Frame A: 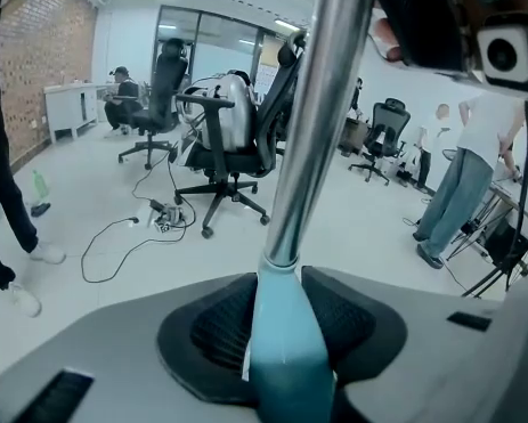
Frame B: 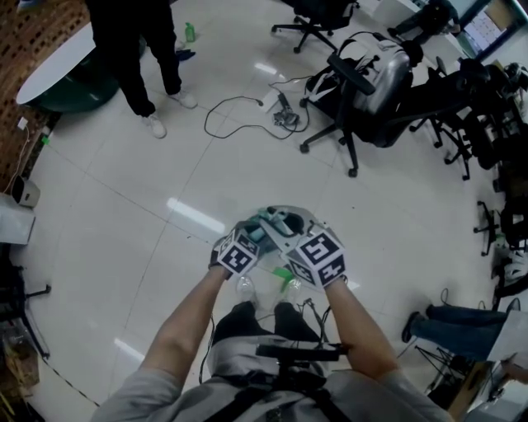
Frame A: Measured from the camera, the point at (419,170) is 231.5 cm away.
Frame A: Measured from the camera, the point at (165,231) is 94.6 cm away.
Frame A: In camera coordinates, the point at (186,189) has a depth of 112.8 cm.
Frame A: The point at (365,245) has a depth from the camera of 114.2 cm.
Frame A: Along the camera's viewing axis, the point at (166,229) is 94.1 cm out.
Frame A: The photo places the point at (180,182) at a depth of 135.7 cm.
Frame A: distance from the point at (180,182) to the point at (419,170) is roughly 363.8 cm
